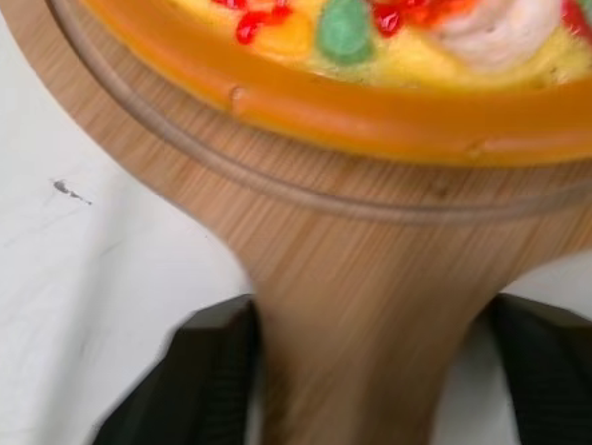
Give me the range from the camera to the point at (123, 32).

Measured from the camera, the point at (123, 32) is 9.4 centimetres away.

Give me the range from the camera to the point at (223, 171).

Measured from the camera, the point at (223, 171) is 10.9 centimetres away.

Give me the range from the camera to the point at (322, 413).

Measured from the camera, the point at (322, 413) is 8.8 centimetres away.

